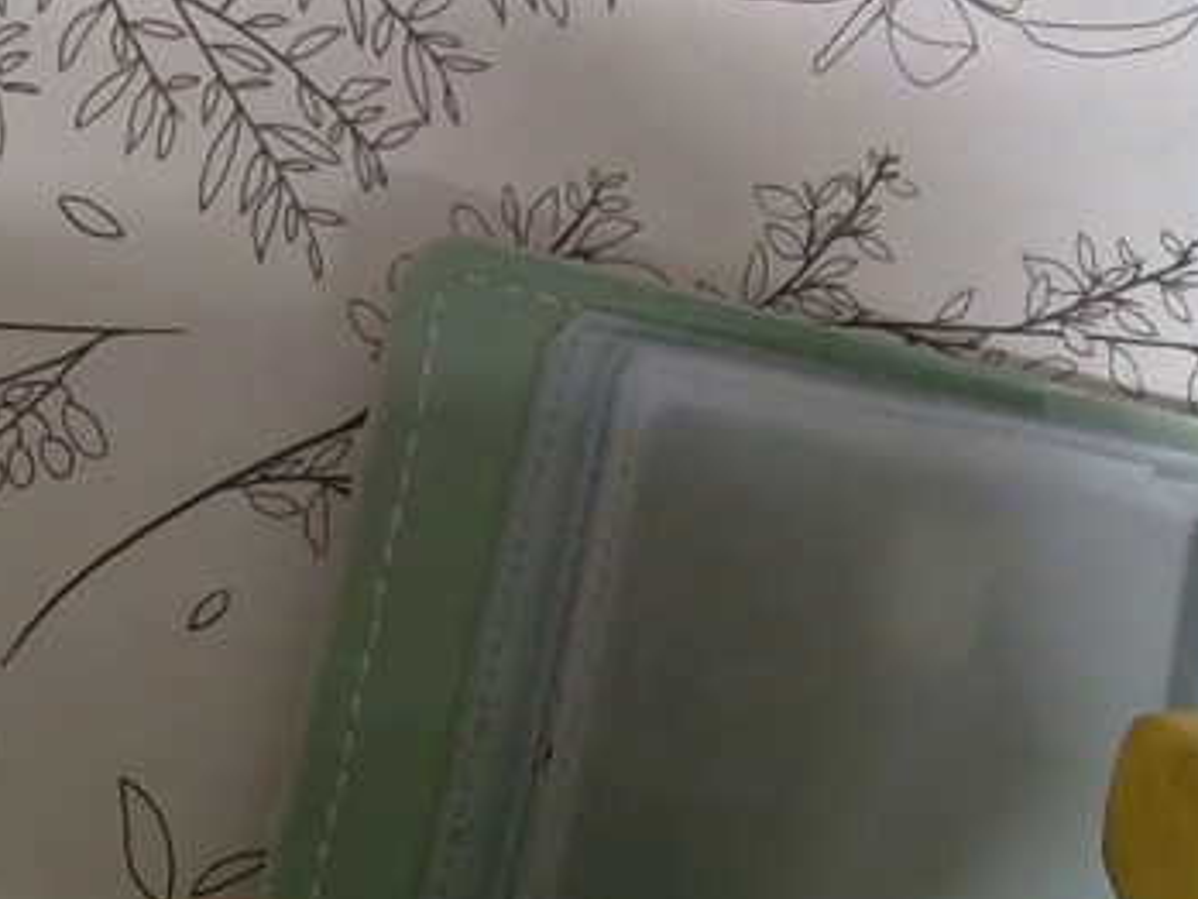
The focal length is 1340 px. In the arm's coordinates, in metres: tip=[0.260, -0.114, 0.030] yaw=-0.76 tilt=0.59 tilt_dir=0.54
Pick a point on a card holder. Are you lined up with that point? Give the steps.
Card holder: pixel (458, 605)
Spot straight below the gripper: (432, 751)
Error right in the picture ≈ 0.002 m
Error up in the picture ≈ 0.011 m
Picture right, in the arm's axes = (cos(yaw), sin(yaw)) = (cos(-0.76), sin(-0.76)) = (0.725, -0.689)
Picture up, in the arm's axes = (-sin(yaw), cos(yaw)) = (0.689, 0.725)
Move = error right · picture right + error up · picture up = 0.002 · (0.725, -0.689) + 0.011 · (0.689, 0.725) = (0.009, 0.007) m
New position = tip + move = (0.260, -0.114) + (0.009, 0.007) = (0.269, -0.107) m
Distance to move = √(0.009² + 0.007²) = 0.011 m
Lined up (within 0.02 m)? 0.011 < 0.02, so yes
